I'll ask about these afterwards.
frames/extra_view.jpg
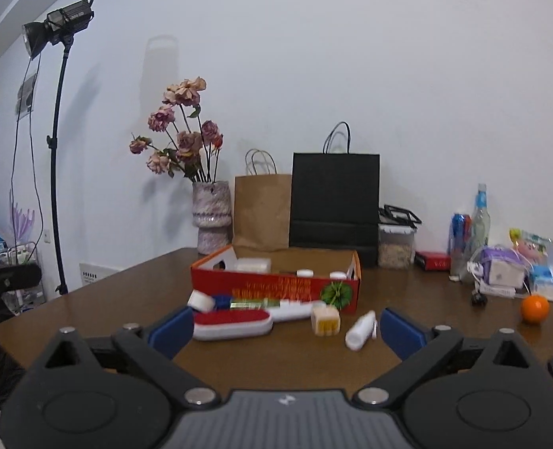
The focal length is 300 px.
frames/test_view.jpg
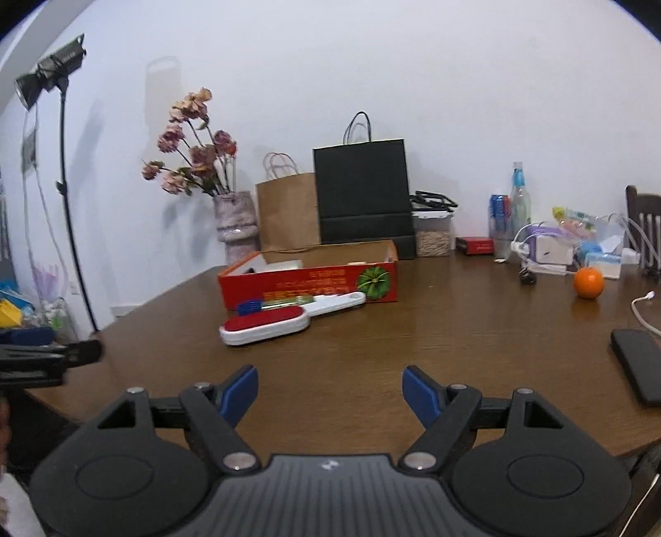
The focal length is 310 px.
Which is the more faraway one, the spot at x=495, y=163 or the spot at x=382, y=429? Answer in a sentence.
Depth comparison of the spot at x=495, y=163 and the spot at x=382, y=429: the farther is the spot at x=495, y=163.
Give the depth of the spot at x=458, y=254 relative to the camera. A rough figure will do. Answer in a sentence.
The spot at x=458, y=254 sits 812 mm from the camera.
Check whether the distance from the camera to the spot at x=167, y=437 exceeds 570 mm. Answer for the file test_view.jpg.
No.
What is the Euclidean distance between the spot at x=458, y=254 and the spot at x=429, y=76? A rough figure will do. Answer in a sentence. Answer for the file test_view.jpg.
A straight line from the spot at x=458, y=254 to the spot at x=429, y=76 would be 558 mm long.
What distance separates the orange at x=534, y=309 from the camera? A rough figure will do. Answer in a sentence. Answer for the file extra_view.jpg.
The distance from the camera to the orange at x=534, y=309 is 380 mm.
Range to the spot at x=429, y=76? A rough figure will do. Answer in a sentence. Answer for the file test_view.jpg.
The camera is separated from the spot at x=429, y=76 by 715 mm.
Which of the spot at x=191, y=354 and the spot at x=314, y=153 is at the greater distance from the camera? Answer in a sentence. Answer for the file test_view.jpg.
Comparing the spot at x=314, y=153 and the spot at x=191, y=354, the more distant object is the spot at x=314, y=153.
